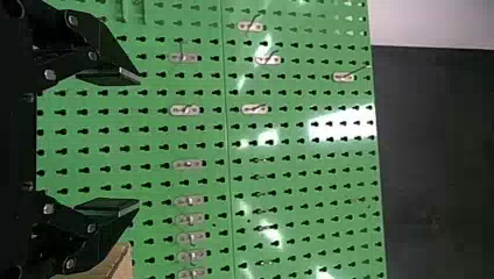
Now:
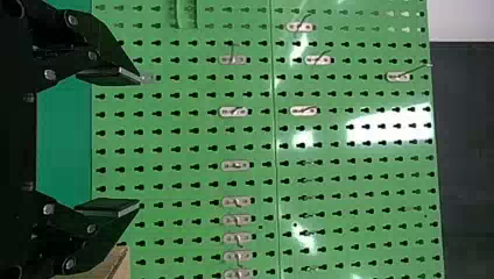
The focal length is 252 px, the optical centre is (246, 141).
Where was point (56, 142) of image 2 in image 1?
out of view
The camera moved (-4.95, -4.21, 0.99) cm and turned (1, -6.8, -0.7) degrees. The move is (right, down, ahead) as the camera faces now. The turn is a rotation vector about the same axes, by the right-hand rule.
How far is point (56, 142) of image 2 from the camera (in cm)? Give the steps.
Match in image 1: out of view, so can't triangulate
Depth by eye ≈ 64.9 cm
